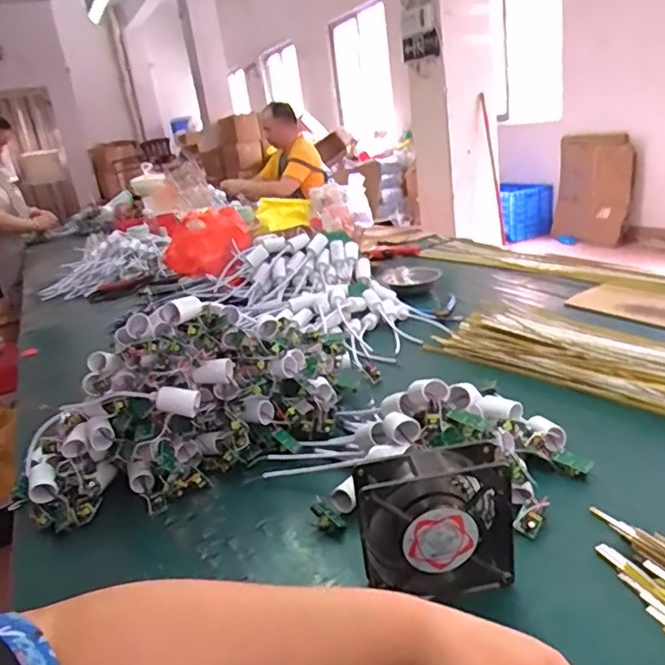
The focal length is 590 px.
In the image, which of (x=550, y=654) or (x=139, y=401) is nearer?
(x=550, y=654)

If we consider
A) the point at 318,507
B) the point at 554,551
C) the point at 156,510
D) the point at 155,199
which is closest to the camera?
the point at 554,551

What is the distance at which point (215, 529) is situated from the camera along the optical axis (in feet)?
2.011

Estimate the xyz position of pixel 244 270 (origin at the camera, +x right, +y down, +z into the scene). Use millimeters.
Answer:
(-188, -134, 1252)

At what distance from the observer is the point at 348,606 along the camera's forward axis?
340mm

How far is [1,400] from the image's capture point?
7.522 feet

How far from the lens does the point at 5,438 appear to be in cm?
203.1

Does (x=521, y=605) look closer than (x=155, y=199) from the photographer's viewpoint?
Yes

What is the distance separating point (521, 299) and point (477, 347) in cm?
27.6

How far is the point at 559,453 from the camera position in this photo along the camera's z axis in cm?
63.0

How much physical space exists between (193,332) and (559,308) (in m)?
0.713

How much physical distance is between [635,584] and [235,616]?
0.325m

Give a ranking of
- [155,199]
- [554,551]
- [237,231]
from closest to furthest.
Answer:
[554,551] < [237,231] < [155,199]

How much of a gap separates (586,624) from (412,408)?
0.853 ft

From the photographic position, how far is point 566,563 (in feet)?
1.650

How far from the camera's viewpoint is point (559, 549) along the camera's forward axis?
52.0 cm

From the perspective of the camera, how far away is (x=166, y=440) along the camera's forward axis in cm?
69.5

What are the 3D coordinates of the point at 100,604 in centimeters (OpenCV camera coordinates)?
(-13.7, 16.1, 34.6)

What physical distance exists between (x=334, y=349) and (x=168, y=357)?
26.1 centimetres

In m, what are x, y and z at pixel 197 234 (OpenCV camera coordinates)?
(-0.361, -0.262, 1.562)

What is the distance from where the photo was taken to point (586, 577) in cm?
48.5

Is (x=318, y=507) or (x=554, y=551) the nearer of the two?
(x=554, y=551)

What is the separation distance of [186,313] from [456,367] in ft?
1.359
